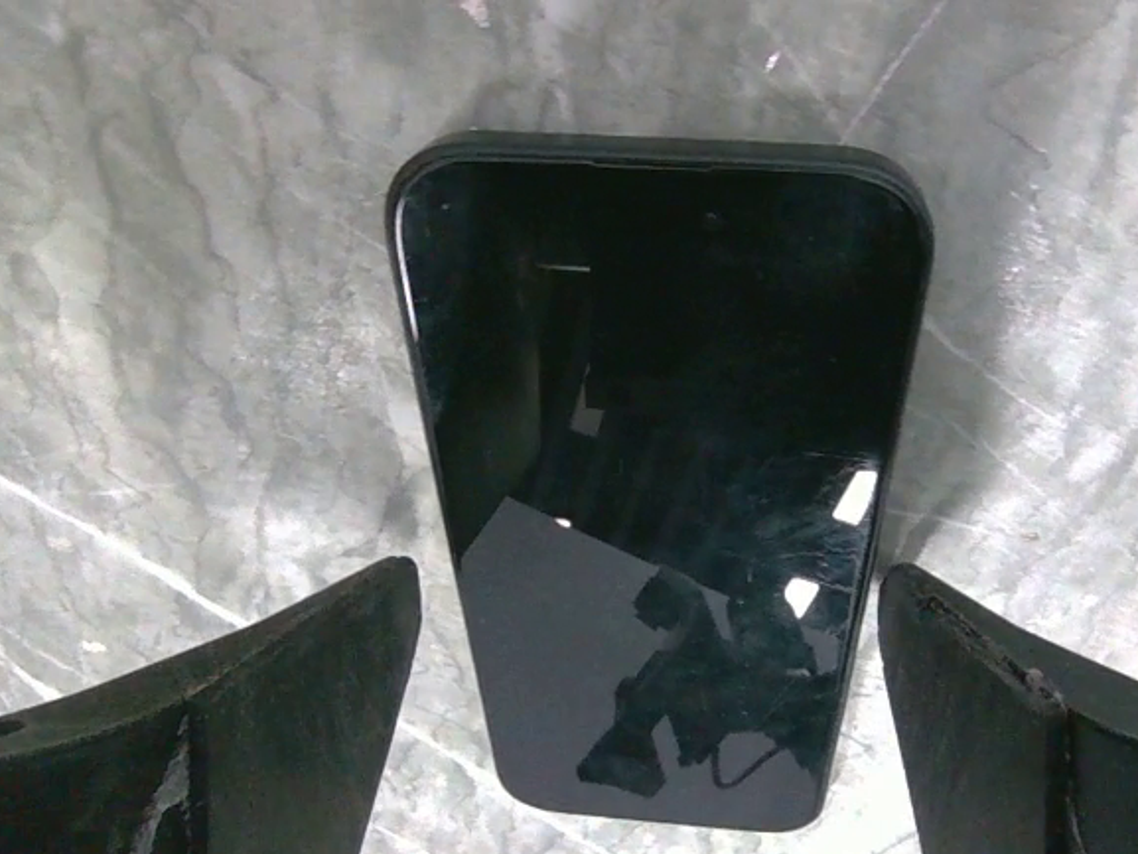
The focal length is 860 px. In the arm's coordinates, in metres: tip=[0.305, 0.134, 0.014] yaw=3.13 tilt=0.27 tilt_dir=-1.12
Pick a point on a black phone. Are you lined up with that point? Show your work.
Black phone: pixel (663, 286)
Where the gripper would land: (649, 576)
Gap right in the picture ≈ 0.003 m
Gap up in the picture ≈ 0.055 m
Picture right, in the arm's axes = (cos(yaw), sin(yaw)) = (cos(3.13), sin(3.13)) = (-1.000, 0.012)
Picture up, in the arm's axes = (-sin(yaw), cos(yaw)) = (-0.012, -1.000)
Move = gap right × picture right + gap up × picture up = 0.003 × (-1.000, 0.012) + 0.055 × (-0.012, -1.000) = (-0.004, -0.055) m
Target = tip + move = (0.305, 0.134) + (-0.004, -0.055) = (0.301, 0.079) m
Length of the move = √((-0.004)² + (-0.055)²) = 0.055 m
Lined up (within 0.02 m)? 0.055 ≥ 0.02, so no
